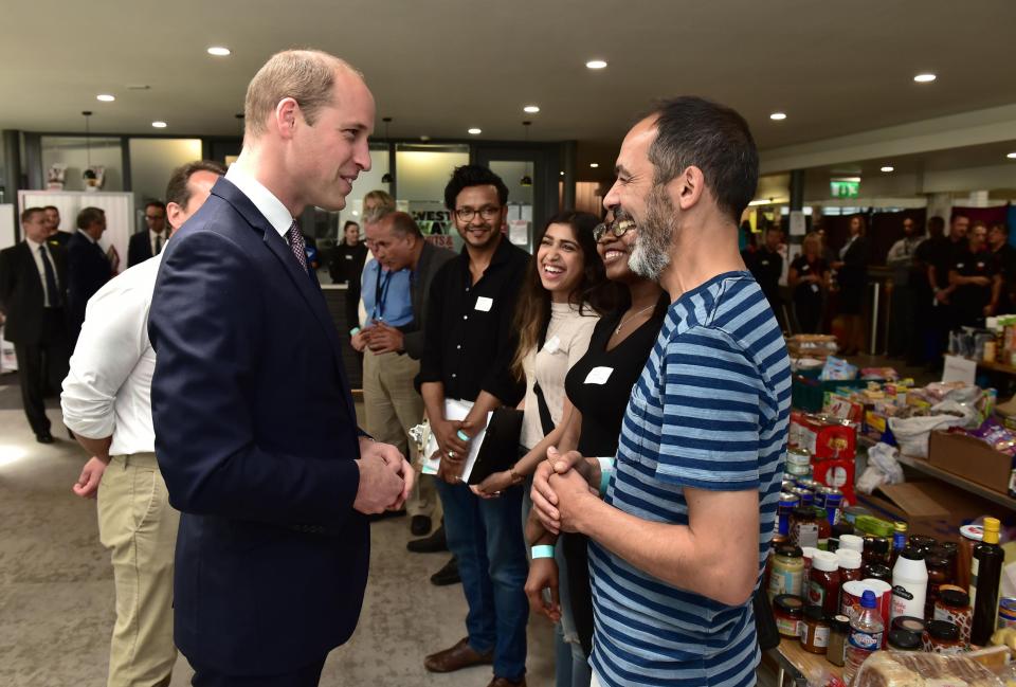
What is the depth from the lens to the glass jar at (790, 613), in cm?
167.6
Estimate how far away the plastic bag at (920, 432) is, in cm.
313.3
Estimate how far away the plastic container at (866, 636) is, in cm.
152.6
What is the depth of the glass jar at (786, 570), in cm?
176.4
